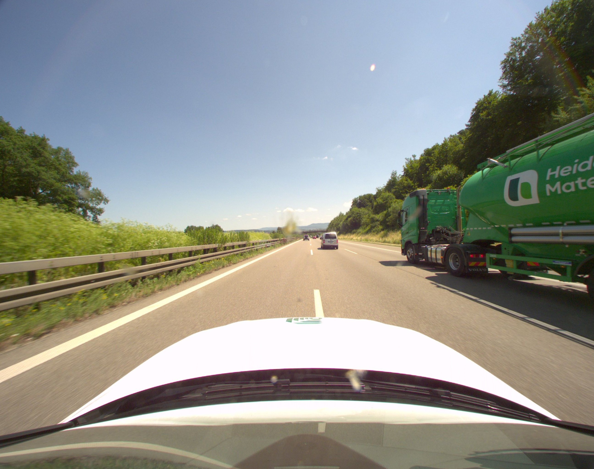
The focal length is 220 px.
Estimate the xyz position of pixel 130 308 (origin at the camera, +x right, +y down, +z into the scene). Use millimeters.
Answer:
(-3679, 1603, 4786)

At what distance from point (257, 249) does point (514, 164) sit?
1813cm

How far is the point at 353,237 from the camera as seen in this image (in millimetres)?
70983

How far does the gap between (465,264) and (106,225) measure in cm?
1194

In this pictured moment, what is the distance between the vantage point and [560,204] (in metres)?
4.73

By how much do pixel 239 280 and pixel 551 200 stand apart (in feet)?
27.5

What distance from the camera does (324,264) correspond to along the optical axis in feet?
37.7

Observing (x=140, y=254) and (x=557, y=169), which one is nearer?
(x=557, y=169)

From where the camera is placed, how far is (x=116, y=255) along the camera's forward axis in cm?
571

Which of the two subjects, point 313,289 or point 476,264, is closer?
point 313,289

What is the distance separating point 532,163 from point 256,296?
24.5 ft

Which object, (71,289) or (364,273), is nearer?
(71,289)

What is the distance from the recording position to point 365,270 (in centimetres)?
944

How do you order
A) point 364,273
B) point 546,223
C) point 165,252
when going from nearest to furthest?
1. point 546,223
2. point 165,252
3. point 364,273

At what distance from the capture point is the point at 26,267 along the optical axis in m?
3.86

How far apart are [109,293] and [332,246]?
19325mm

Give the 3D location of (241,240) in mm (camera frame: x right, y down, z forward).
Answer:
(-4498, 542, 16889)

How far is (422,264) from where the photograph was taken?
1057 centimetres

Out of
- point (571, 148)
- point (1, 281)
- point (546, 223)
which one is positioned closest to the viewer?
point (1, 281)

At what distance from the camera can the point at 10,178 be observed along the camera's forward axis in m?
37.0

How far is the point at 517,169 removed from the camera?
5725 millimetres

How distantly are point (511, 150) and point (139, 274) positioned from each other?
10.5 meters

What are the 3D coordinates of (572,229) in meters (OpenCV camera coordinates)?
(5.49, -0.07, 4.50)
